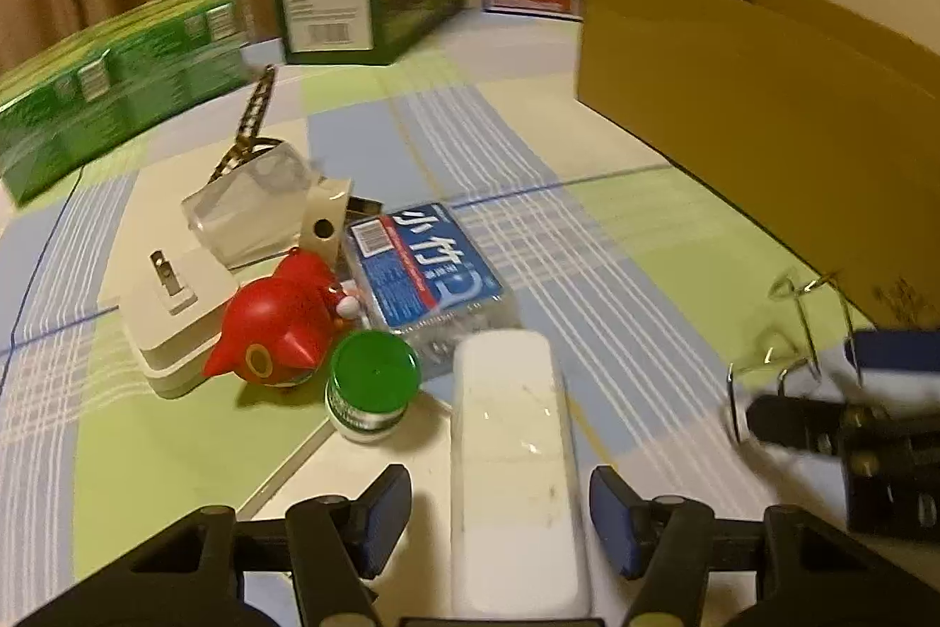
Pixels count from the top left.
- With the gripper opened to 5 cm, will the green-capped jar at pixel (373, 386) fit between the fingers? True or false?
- true
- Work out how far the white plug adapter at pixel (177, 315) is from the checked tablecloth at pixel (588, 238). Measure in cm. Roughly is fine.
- around 21 cm
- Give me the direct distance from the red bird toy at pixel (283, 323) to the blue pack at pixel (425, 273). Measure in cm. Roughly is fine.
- around 6 cm
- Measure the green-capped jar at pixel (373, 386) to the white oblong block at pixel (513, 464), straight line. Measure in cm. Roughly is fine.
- around 5 cm
